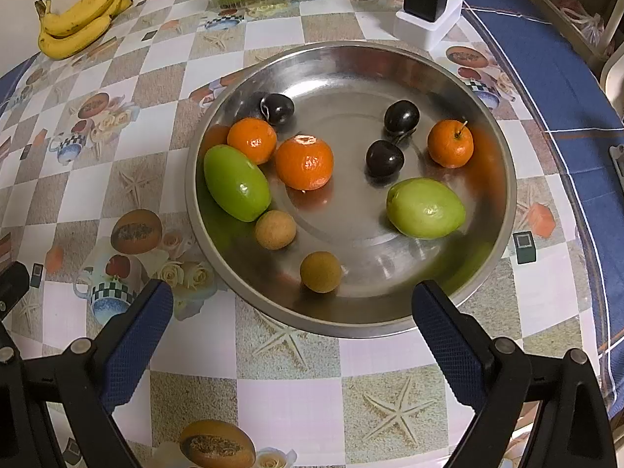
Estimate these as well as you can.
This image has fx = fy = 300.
How wide is the tangerine at (304,158) from the gripper's point of view? Answer in a sentence. Answer: To fit around the tangerine at (304,158), the fingers should spread 3.8 centimetres.
Tell me the distance between the steel bowl at (342,87) and the tangerine at (304,158). Answer in a sentence. Answer: In the real scene, the steel bowl at (342,87) and the tangerine at (304,158) are separated by 10.3 centimetres, point to point.
Tell me: the tangerine at (304,158) or the steel bowl, which is nearer the camera? Answer in a sentence. Answer: Comparing the tangerine at (304,158) and the steel bowl, the smaller distance from the camera belongs to the tangerine.
